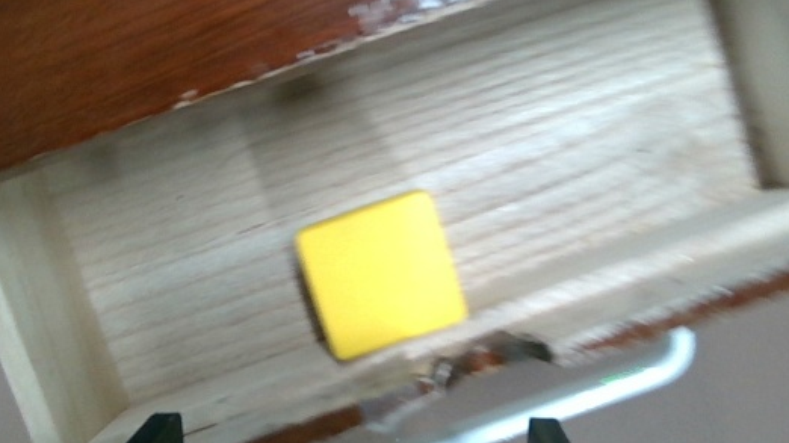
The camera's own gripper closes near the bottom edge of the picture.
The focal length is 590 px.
To center on the white handle, the arm must translate right.
To aim the arm at the yellow block, jog it 0.1 in right and 1.6 in up.
To be level with the white handle, the gripper must still advance 2.4 in.
The forward distance from the fingertips along the gripper's pointing direction to the yellow block is 1.7 in.
